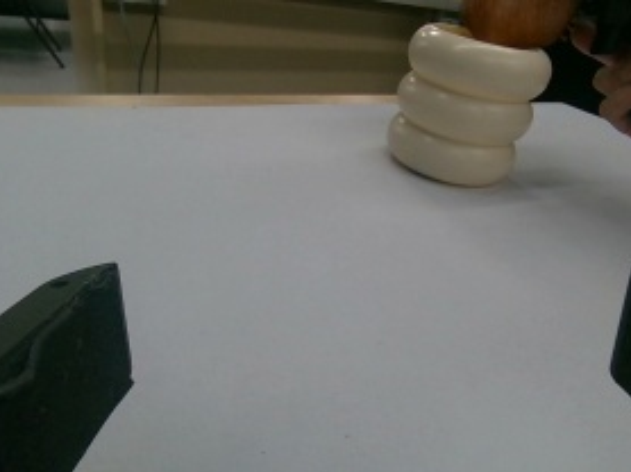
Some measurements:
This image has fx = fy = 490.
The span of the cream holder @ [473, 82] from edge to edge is 10.0 centimeters.
